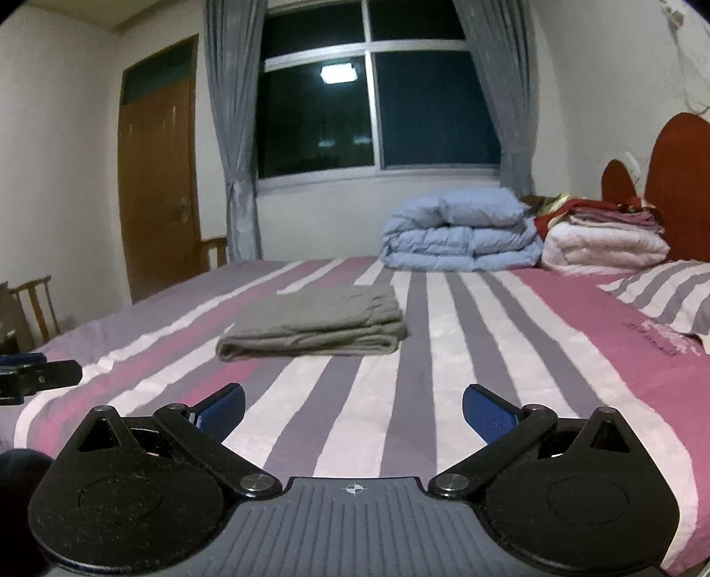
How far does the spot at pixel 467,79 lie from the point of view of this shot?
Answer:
1.68 m.
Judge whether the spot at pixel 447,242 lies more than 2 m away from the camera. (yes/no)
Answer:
No.
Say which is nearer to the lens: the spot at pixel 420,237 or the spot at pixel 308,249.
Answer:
The spot at pixel 420,237.
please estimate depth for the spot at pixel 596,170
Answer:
1.31 m.
